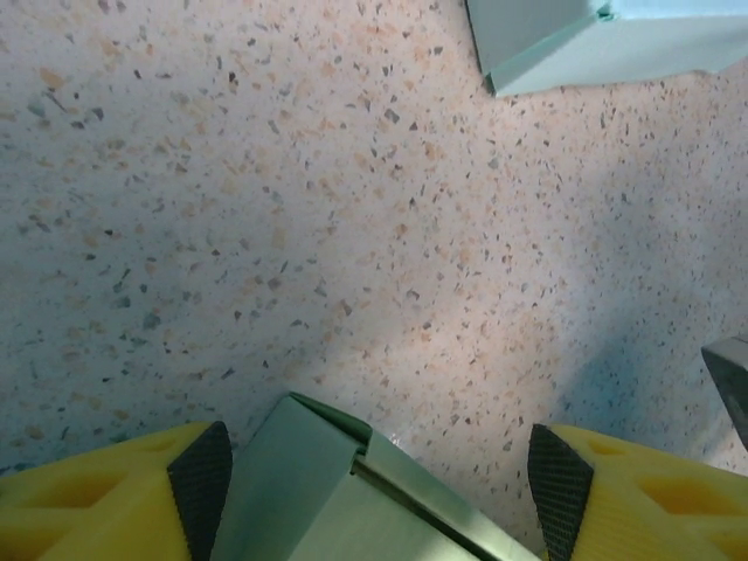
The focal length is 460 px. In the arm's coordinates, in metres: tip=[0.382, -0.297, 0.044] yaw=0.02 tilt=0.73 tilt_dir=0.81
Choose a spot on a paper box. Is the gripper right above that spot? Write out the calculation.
Paper box: at (323, 490)
Going straight down, the gripper lands at: (380, 447)
Gap right in the picture ≈ -0.016 m
Gap up in the picture ≈ -0.004 m
Picture right, in the arm's axes = (cos(yaw), sin(yaw)) = (cos(0.02), sin(0.02)) = (1.000, 0.020)
Picture up, in the arm's axes = (-sin(yaw), cos(yaw)) = (-0.020, 1.000)
Move = gap right × picture right + gap up × picture up = -0.016 × (1.000, 0.020) + (-0.004) × (-0.020, 1.000) = (-0.016, -0.004) m
Goal = tip + move = (0.382, -0.297) + (-0.016, -0.004) = (0.366, -0.301) m
Length of the move = √((-0.016)² + (-0.004)²) = 0.016 m
Lined up (within 0.02 m)? 0.016 < 0.02, so yes
